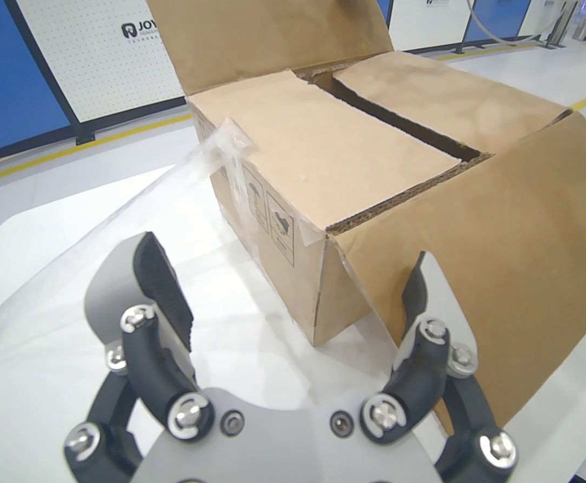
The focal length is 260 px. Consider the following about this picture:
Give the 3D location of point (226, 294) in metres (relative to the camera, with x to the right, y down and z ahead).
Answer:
(-0.075, 0.061, 0.292)

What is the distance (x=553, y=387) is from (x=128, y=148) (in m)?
2.219

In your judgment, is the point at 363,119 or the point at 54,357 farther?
the point at 54,357

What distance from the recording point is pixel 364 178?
156 millimetres

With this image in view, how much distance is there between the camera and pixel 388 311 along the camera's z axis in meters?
0.126

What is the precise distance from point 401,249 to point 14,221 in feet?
1.814

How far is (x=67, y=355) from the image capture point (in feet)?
0.806

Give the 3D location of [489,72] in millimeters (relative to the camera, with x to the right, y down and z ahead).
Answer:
(2147, -1852, 2716)

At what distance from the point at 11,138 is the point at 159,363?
8.481 feet

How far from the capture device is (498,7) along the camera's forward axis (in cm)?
290.8

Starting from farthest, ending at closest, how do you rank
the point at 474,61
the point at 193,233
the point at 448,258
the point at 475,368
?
1. the point at 474,61
2. the point at 193,233
3. the point at 448,258
4. the point at 475,368

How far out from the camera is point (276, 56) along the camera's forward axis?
0.289m

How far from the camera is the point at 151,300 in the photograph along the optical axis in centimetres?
8.3

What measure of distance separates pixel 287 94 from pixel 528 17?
17.673ft

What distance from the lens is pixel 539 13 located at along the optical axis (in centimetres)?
327.3

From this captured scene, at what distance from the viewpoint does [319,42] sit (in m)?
0.306

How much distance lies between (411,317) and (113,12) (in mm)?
2377

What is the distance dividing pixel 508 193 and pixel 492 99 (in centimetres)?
14.5

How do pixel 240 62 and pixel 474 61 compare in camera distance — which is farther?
pixel 474 61

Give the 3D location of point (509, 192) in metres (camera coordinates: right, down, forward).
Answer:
(0.130, -0.029, 0.153)

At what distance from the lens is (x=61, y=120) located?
171.5 cm

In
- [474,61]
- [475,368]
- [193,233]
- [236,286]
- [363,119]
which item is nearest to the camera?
[475,368]
